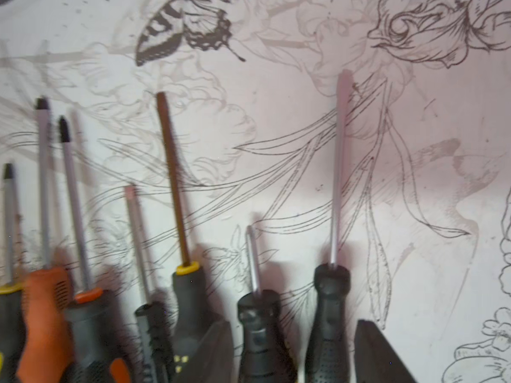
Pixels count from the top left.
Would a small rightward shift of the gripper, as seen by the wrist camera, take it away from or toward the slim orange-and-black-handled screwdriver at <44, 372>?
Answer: away from
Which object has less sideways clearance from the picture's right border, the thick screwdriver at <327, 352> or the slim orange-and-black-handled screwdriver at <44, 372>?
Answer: the thick screwdriver
